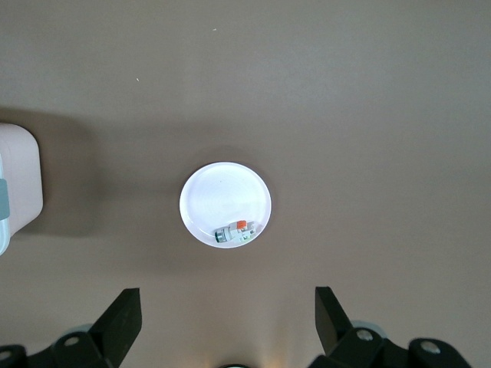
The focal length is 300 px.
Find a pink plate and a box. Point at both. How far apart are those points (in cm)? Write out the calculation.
Pink plate: pixel (223, 196), depth ≈ 60.9 cm
Box: pixel (14, 184), depth ≈ 49.6 cm
Gap in the image plane ≈ 34.5 cm
Depth gap = 60.9 - 49.6 = 11.3 cm
Straight-line distance = √(gap in the image plane² + depth gap²) = √(34.5² + 11.3²) = 36.3 cm
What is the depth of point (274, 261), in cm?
65.6
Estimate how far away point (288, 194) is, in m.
0.614
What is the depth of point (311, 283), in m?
0.672
